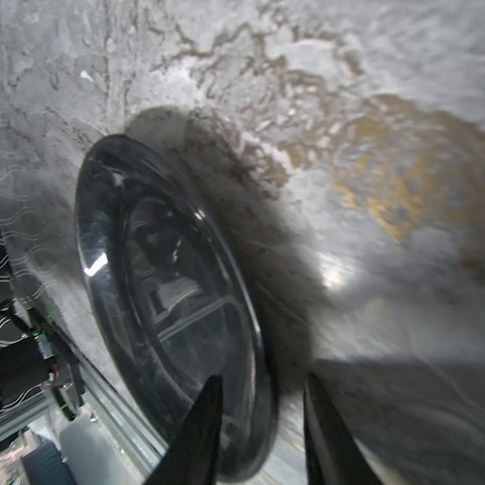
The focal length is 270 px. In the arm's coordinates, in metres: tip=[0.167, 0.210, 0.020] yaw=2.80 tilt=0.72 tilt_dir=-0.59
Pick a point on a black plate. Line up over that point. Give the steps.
Black plate: at (164, 280)
Spot straight below the gripper: (259, 390)
Gap right in the image ≈ -0.065 m
Gap up in the image ≈ 0.017 m
Image right, in the arm's axes = (cos(yaw), sin(yaw)) = (cos(2.80), sin(2.80)) = (-0.942, 0.335)
Image up, in the arm's axes = (-sin(yaw), cos(yaw)) = (-0.335, -0.942)
Move = gap right · image right + gap up · image up = -0.065 · (-0.942, 0.335) + 0.017 · (-0.335, -0.942) = (0.056, -0.038) m
Target = tip + move = (0.167, 0.210) + (0.056, -0.038) = (0.223, 0.172) m
Length of the move = √(0.056² + (-0.038)²) = 0.068 m
Lined up already (within 0.02 m)? 0.068 ≥ 0.02, so no
